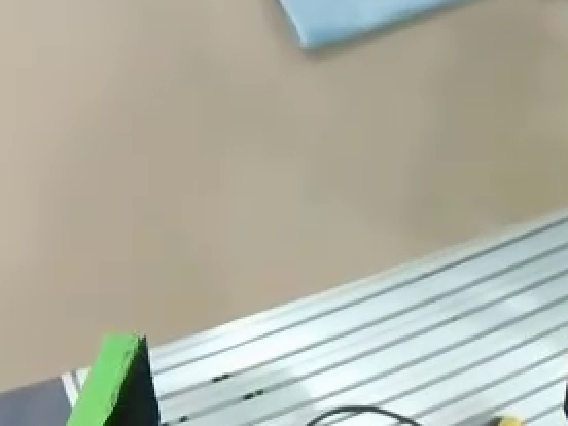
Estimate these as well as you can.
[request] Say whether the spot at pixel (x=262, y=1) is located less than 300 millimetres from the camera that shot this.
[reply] No
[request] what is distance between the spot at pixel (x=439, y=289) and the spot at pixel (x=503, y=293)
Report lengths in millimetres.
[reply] About 80 millimetres
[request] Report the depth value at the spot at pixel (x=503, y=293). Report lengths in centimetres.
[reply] About 86.0 centimetres
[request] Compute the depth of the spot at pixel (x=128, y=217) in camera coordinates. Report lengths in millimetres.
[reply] About 709 millimetres
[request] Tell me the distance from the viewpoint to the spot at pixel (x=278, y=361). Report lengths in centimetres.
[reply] About 83.4 centimetres
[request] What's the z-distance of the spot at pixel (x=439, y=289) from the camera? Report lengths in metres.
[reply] About 0.855 metres
